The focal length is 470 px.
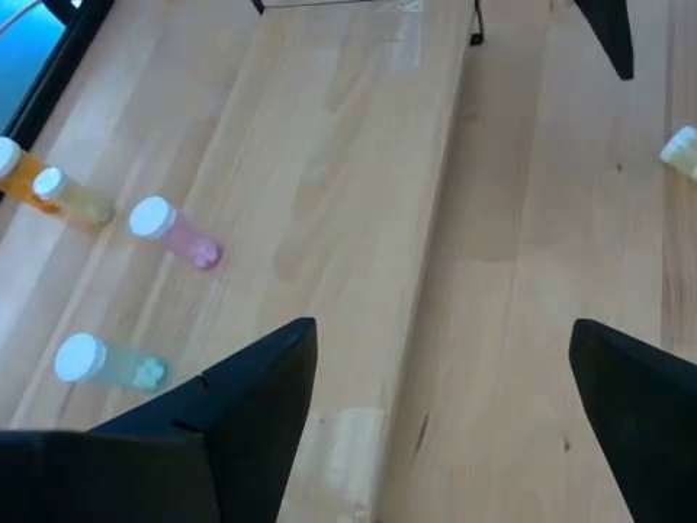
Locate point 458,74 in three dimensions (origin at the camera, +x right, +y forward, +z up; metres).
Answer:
(0.083, 0.346, 0.140)

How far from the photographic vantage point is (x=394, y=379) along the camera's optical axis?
272 millimetres

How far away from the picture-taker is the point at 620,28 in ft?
0.789

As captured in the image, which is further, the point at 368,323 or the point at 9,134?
the point at 9,134

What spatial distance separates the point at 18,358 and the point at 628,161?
0.523 meters

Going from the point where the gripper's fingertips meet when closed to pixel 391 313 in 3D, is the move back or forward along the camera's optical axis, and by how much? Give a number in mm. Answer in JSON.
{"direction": "forward", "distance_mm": 182}

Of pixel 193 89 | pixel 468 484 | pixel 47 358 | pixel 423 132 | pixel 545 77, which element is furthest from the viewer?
pixel 193 89

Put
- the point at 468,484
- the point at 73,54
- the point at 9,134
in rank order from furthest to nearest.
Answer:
the point at 73,54
the point at 9,134
the point at 468,484

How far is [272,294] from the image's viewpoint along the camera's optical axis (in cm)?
32.3

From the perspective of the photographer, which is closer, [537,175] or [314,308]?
[314,308]

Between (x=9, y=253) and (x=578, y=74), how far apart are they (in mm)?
550

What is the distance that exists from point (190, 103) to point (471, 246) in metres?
0.330

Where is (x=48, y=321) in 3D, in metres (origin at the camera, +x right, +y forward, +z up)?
(-0.261, 0.439, -0.053)

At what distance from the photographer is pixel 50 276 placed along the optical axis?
1.513 ft

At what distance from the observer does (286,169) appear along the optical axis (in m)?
0.362

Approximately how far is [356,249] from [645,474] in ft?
0.819

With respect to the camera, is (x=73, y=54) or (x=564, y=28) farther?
(x=73, y=54)

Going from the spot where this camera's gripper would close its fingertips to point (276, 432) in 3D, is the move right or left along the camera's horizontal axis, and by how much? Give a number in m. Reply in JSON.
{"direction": "left", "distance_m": 0.034}

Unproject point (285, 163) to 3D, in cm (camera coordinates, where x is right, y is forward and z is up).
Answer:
(-4.7, 36.5, 7.4)

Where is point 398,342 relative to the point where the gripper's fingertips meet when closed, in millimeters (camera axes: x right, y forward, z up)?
(9, 173, -28)

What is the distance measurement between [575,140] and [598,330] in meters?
0.299

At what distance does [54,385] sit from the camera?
0.409 m

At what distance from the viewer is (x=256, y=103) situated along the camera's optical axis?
0.399 m

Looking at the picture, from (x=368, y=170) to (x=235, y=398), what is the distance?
28.2 centimetres

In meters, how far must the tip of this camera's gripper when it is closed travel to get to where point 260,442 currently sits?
0.048

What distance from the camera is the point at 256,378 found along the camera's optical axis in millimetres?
76

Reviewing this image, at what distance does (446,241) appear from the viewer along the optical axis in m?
0.344
